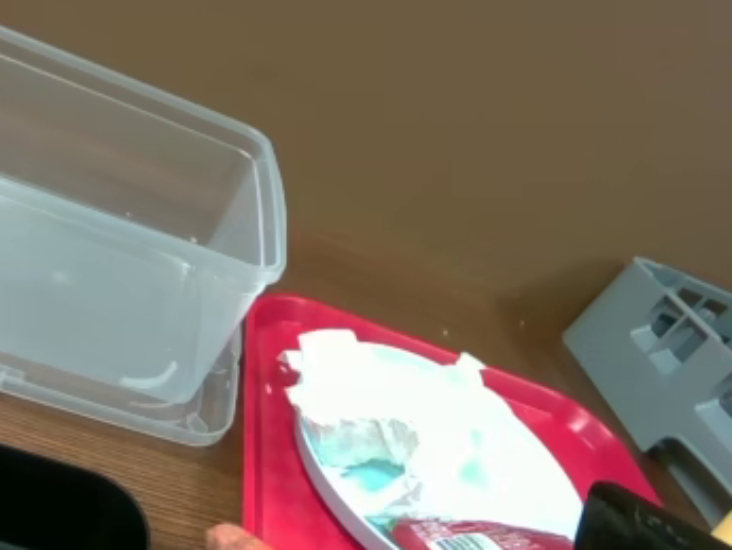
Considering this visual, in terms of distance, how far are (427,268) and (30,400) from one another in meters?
0.44

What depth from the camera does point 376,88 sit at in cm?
58.0

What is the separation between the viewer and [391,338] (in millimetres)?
499

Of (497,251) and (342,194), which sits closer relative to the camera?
(342,194)

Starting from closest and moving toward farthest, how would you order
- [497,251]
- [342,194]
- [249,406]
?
[249,406] → [342,194] → [497,251]

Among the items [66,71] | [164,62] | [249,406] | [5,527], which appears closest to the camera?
[5,527]

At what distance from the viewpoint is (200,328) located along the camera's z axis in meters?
0.32

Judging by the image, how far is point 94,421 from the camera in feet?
1.04

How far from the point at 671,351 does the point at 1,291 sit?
20.28 inches

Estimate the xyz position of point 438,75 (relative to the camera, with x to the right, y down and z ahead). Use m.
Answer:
(0.057, -0.164, 0.581)

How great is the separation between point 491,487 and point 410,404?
2.89 inches

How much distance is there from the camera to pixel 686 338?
596mm

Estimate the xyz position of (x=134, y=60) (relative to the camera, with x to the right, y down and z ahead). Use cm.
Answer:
(-18.7, -17.4, 53.6)

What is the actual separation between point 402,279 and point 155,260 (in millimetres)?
372

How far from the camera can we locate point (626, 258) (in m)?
0.71

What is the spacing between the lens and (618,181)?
66.2cm

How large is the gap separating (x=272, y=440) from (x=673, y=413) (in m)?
0.35

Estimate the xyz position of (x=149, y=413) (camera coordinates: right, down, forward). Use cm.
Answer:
(-10.8, 7.0, 33.4)

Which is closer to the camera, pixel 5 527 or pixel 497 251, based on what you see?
pixel 5 527

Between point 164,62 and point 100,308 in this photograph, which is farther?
point 164,62

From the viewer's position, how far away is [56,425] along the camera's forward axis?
303 mm

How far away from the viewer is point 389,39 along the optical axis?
0.56 m

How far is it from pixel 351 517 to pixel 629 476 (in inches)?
10.22
